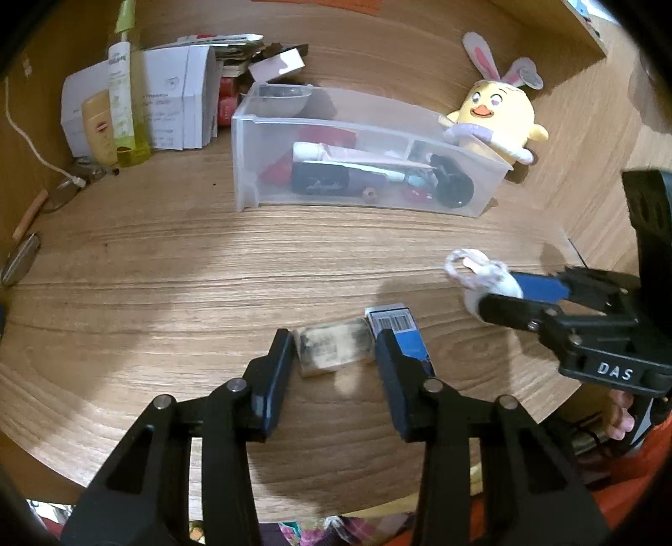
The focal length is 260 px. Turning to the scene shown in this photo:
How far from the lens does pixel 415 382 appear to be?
8.1 centimetres

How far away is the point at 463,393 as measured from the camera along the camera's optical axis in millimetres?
124

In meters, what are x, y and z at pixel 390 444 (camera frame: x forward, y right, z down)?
(0.102, 0.026, 0.083)

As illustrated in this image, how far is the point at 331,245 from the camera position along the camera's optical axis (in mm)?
184

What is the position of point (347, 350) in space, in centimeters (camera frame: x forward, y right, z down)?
(12.1, 0.5, 3.8)

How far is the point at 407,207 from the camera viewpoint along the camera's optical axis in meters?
0.23

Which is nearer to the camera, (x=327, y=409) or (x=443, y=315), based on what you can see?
(x=327, y=409)

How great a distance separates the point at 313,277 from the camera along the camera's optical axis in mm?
162

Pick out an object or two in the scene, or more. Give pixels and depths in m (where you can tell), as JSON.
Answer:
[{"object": "green bottle", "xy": [124, 97]}, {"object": "barcode", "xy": [397, 330]}, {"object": "small worn eraser-like block", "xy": [334, 347], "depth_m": 0.121}, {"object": "white cable", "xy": [30, 143]}]

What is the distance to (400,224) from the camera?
8.53 inches

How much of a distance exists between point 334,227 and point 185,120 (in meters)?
0.22

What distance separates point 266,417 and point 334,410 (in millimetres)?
52

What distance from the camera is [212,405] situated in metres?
0.07

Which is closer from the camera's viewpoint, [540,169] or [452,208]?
[452,208]

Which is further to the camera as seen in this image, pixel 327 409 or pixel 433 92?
pixel 433 92

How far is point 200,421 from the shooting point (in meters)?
0.06

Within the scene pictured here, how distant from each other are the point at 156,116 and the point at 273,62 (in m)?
0.17

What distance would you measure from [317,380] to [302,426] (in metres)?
0.03
